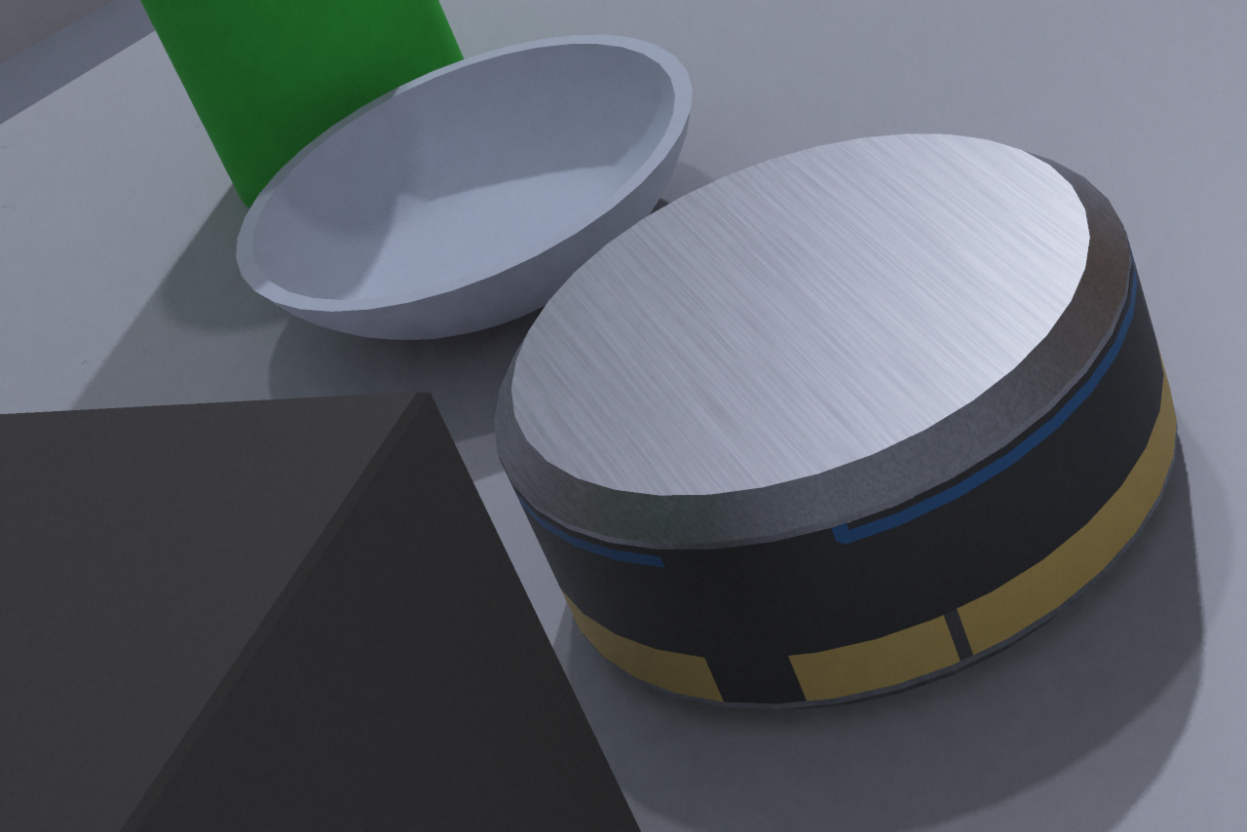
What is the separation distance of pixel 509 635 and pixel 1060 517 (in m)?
0.08

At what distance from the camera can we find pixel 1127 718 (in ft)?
0.96

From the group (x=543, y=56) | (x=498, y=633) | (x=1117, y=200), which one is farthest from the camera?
(x=543, y=56)

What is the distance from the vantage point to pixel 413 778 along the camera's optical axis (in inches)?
9.61

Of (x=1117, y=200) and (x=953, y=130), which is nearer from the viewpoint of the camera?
(x=1117, y=200)

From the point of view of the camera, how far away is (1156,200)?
0.38m

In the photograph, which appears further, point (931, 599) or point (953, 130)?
point (953, 130)

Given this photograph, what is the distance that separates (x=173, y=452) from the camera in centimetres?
25.6

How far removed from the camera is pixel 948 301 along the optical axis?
0.31m

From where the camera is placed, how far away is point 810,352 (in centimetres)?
31.2

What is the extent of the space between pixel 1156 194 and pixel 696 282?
8.5 centimetres

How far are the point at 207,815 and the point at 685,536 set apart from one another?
0.09 meters

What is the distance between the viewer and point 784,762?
30.6 centimetres

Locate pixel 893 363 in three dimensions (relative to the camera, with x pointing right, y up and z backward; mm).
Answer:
(32, 6, -303)

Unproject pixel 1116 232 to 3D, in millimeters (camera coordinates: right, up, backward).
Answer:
(62, 23, -315)

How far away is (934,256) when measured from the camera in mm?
319

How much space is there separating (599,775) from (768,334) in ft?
0.23
